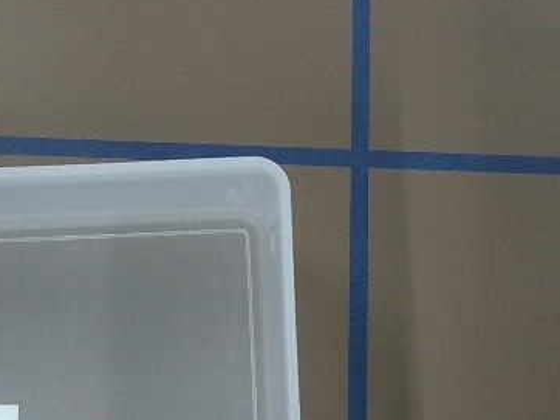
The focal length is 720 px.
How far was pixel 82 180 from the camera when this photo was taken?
0.312 meters

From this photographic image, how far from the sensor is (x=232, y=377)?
15.07 inches

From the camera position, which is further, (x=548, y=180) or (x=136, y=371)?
(x=548, y=180)

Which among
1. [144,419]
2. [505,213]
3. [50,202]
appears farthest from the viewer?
[505,213]

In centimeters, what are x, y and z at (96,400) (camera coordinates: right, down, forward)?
(-9.7, 10.0, 37.6)

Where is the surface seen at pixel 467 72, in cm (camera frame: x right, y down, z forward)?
(10.9, -8.0, 42.0)

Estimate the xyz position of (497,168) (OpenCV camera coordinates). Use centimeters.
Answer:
(12.3, -2.4, 41.1)

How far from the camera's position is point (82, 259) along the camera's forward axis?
0.387 meters

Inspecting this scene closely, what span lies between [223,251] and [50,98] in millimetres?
130

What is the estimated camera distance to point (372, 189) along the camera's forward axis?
0.405 meters

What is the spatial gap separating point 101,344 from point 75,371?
0.019 m

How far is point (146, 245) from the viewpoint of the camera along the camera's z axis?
15.36 inches

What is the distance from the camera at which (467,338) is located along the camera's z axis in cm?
39.5

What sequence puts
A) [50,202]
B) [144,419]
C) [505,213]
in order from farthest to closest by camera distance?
1. [505,213]
2. [144,419]
3. [50,202]

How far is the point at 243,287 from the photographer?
0.390 metres

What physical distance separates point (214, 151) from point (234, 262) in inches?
2.51

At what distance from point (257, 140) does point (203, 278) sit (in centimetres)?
8.3

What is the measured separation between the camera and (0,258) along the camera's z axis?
38.5 centimetres

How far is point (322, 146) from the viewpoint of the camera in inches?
16.03

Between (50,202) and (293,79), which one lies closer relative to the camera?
(50,202)

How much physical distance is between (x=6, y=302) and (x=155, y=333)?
8.1cm

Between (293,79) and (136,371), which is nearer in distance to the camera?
(136,371)

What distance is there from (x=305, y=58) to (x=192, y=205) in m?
0.115
